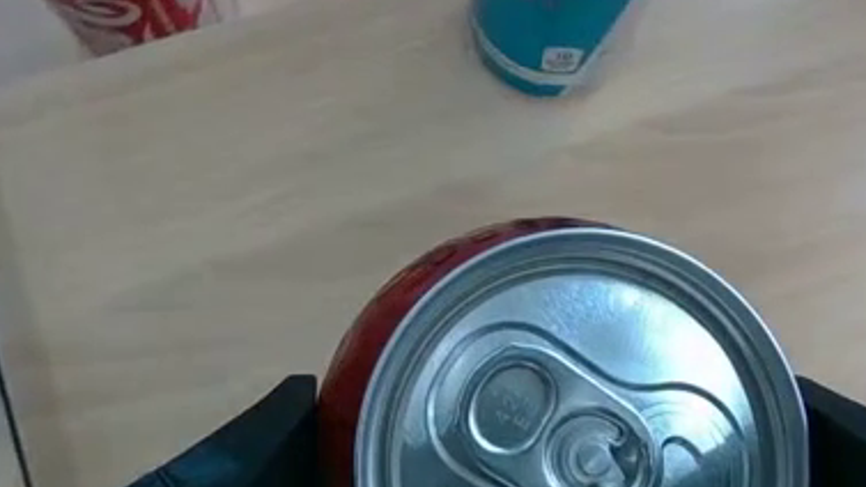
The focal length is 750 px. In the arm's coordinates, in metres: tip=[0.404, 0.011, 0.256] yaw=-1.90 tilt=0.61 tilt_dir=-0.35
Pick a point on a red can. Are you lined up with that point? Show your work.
Red can: at (563, 481)
Spot straight below the gripper: (571, 414)
Gap right in the image ≈ -0.003 m
Gap up in the image ≈ -0.010 m
Image right, in the arm's axes = (cos(yaw), sin(yaw)) = (cos(-1.90), sin(-1.90)) = (-0.323, -0.946)
Image up, in the arm's axes = (-sin(yaw), cos(yaw)) = (0.946, -0.323)
Move = gap right × image right + gap up × image up = -0.003 × (-0.323, -0.946) + (-0.010) × (0.946, -0.323) = (-0.008, 0.006) m
Goal = tip + move = (0.404, 0.011) + (-0.008, 0.006) = (0.396, 0.017) m
Length of the move = √((-0.008)² + 0.006²) = 0.010 m
Lined up (within 0.02 m)? 0.010 < 0.02, so yes
